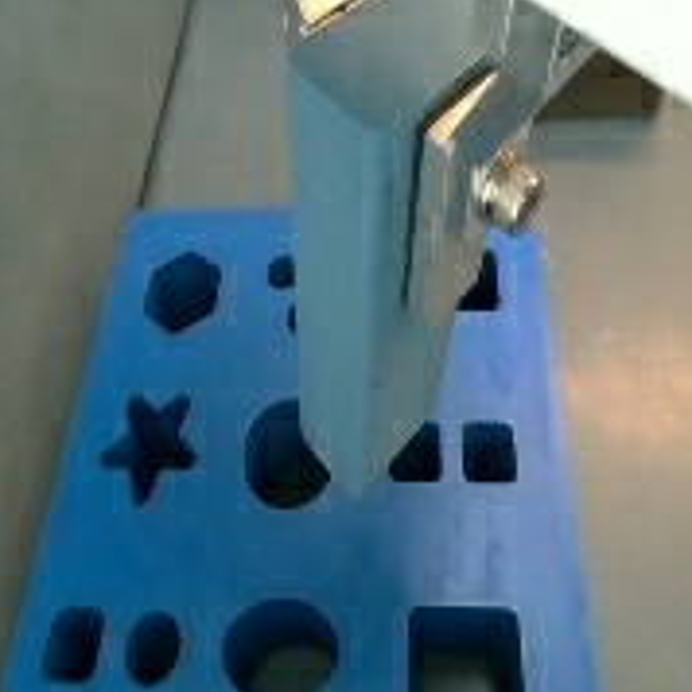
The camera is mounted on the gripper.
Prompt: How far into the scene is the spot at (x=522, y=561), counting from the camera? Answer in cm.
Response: 24.6 cm.

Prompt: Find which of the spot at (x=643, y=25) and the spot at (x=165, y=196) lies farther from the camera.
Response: The spot at (x=165, y=196).

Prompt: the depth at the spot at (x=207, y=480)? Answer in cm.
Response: 27.2 cm.

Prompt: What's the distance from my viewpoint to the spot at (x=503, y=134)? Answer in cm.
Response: 11.4 cm.

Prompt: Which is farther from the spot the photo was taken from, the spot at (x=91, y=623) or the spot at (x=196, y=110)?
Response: The spot at (x=196, y=110).

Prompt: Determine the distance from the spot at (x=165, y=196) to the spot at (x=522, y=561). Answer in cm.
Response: 31.0 cm.

